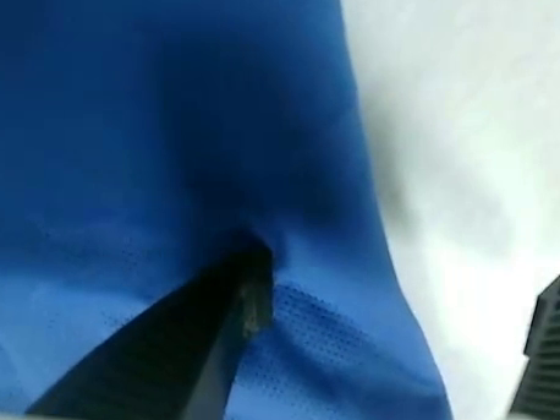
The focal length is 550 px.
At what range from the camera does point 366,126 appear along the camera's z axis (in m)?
0.12

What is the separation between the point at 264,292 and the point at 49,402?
0.05m

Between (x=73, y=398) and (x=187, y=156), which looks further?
(x=187, y=156)

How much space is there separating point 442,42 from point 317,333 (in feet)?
0.24

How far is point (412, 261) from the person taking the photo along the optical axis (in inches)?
5.27

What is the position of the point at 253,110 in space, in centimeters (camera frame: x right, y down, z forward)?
(-0.6, -2.2, 11.9)

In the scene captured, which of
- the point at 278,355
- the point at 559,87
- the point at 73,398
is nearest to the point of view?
the point at 73,398

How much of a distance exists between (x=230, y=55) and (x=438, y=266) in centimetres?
7.0

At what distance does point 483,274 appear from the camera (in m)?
0.14

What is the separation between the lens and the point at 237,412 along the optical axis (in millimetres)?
144

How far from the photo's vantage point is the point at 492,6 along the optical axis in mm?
108

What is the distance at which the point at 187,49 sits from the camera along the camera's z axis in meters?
0.12

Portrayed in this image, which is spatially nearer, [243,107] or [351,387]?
[243,107]

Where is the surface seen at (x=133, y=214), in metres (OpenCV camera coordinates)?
(-0.034, 0.001, 0.131)

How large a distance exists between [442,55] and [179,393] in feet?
0.27

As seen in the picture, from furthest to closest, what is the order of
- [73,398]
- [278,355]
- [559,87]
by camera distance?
[278,355] > [559,87] > [73,398]

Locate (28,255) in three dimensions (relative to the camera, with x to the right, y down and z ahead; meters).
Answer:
(-0.060, 0.011, 0.134)

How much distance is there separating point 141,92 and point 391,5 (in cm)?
5.6

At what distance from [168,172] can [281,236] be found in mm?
30

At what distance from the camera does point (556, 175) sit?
122 millimetres

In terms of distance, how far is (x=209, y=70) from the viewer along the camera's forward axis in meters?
0.12

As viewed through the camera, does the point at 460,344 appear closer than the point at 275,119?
No

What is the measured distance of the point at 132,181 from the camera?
5.03 inches
